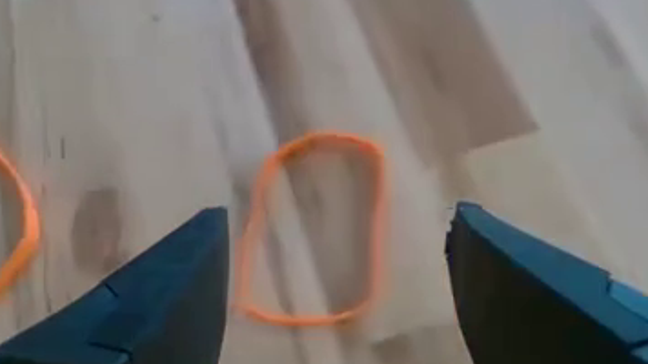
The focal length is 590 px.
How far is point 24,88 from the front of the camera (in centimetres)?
21.3

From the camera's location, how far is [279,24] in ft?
0.732

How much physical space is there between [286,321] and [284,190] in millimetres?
42

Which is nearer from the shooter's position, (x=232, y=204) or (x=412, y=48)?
(x=232, y=204)

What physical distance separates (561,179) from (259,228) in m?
0.101

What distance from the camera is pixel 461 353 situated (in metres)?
0.181

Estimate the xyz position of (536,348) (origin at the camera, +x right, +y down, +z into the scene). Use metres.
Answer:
(0.027, 0.021, 0.078)

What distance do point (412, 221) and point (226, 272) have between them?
106 millimetres

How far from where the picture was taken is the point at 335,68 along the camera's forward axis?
0.708 feet

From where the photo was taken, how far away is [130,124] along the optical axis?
20.8cm

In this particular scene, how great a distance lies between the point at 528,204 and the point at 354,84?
7.2cm

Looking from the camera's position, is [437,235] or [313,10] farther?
[313,10]

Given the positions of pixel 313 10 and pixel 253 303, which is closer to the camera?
pixel 253 303

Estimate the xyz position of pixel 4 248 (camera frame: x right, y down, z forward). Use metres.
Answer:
(-0.105, 0.022, 0.191)

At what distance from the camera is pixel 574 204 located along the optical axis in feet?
0.646

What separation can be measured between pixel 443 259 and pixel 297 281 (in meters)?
0.046

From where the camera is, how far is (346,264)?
190mm

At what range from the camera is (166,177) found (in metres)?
0.200

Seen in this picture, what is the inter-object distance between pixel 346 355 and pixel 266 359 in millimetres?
24

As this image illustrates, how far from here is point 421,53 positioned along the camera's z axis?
0.218 meters

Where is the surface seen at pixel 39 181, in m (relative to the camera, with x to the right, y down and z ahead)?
(-0.099, 0.000, 0.200)
